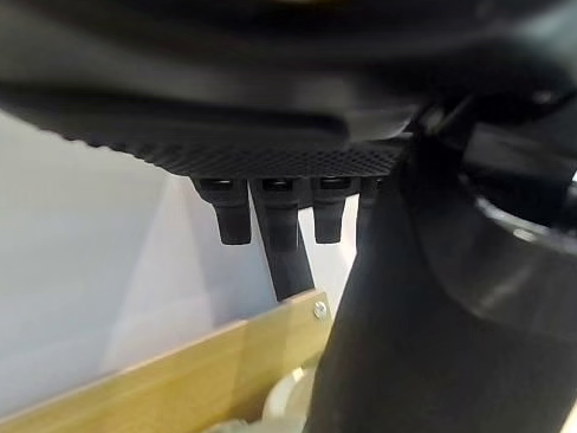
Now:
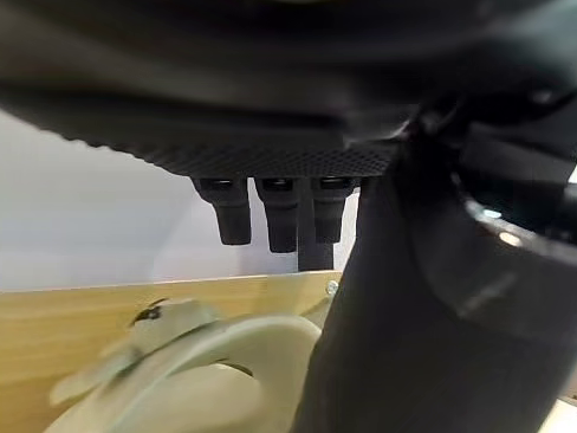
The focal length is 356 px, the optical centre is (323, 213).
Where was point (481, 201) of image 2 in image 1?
on the gripper
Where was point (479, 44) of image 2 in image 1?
on the gripper
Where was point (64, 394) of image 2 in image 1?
out of view
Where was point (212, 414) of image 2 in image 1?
out of view
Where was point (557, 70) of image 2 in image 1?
on the gripper
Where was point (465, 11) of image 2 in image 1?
on the gripper
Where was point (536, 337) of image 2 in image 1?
on the gripper
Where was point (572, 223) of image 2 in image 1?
on the gripper
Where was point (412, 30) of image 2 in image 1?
on the gripper
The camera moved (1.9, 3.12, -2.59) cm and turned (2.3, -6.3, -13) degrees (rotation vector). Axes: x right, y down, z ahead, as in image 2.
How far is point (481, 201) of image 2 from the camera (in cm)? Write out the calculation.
Match in image 1: it moves with the camera, so can't triangulate
Estimated depth ≈ 6.2 cm
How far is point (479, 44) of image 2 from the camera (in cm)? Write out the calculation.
Match in image 1: it moves with the camera, so can't triangulate
Estimated depth ≈ 4.9 cm
